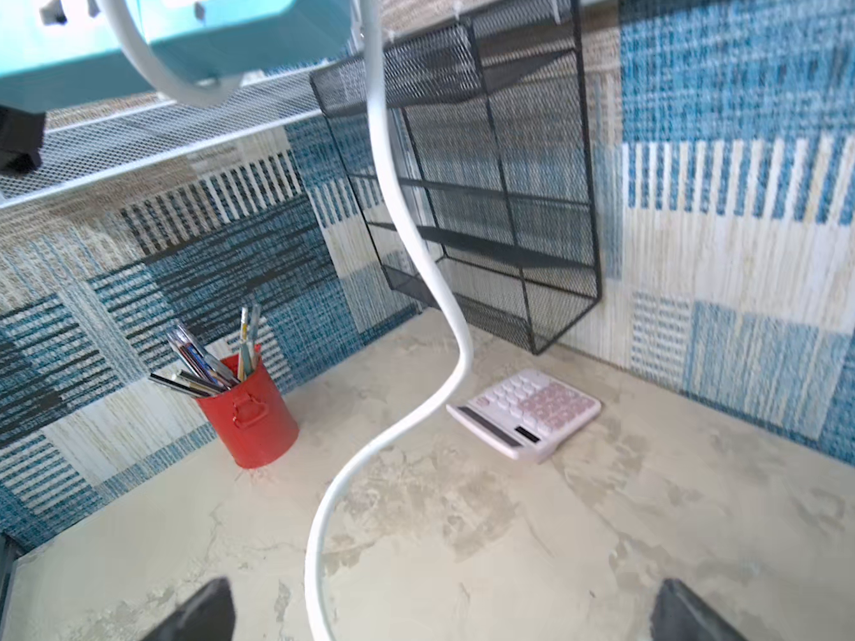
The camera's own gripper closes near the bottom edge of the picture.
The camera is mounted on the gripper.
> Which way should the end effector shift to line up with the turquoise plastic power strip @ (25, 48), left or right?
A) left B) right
A) left
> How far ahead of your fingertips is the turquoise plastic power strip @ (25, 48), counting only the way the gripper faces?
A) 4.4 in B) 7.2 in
A) 4.4 in
